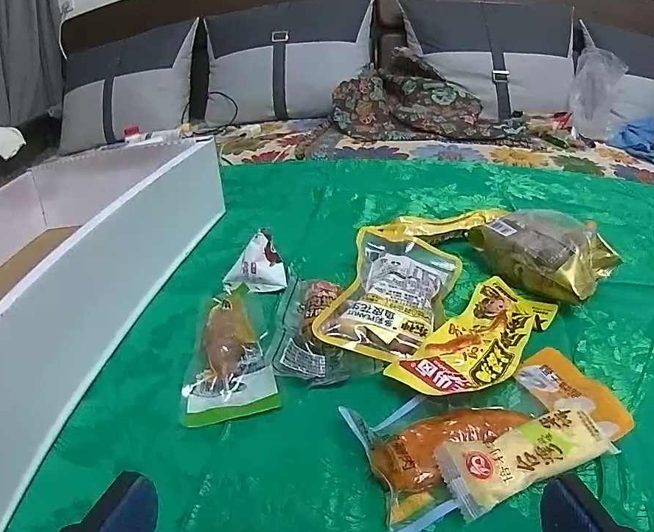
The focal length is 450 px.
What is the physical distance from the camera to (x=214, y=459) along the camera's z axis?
0.243 metres

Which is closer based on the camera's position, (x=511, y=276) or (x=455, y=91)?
(x=511, y=276)

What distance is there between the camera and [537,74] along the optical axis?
125.8 cm

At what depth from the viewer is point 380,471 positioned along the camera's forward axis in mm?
209

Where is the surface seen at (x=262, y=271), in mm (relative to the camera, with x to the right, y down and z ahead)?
(-55, 5, 393)

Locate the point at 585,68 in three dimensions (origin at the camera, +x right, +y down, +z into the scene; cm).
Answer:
(81.1, -68.0, 120.9)

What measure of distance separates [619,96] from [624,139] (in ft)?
0.513

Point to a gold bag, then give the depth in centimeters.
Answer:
(548, 251), 34.0 centimeters

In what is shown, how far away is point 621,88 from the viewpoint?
1.172 metres

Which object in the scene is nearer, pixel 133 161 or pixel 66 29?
pixel 133 161

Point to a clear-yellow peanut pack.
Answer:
(392, 296)

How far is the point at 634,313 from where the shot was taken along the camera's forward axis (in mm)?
334

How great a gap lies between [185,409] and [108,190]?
15.78 inches

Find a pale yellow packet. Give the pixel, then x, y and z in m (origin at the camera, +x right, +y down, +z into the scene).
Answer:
(526, 454), at (0.099, 0.091, 0.196)

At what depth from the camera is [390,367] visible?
278 millimetres

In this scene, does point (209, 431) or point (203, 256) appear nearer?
point (209, 431)

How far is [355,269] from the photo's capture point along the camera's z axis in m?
0.421

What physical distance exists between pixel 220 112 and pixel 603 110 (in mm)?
1231

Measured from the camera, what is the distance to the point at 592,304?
349mm

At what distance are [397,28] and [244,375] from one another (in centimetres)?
145.5
